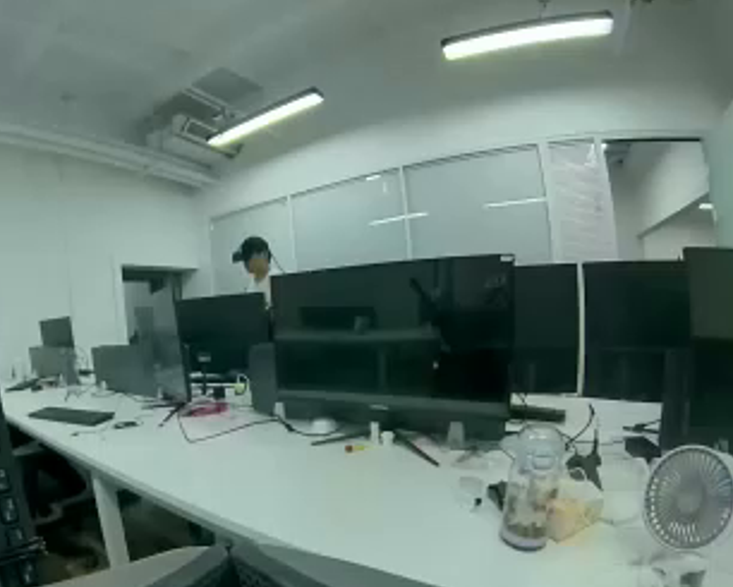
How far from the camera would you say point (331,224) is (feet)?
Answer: 12.8ft
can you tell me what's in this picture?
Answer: an office with a long white desk covered in monitors, cables, a clear bottle and a small fan, with a person wearing something dark on their head standing in the background.
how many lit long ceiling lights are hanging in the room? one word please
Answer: two
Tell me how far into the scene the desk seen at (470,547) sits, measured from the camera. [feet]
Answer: 1.7ft
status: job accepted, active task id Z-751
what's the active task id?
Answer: Z-751
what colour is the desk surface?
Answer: white
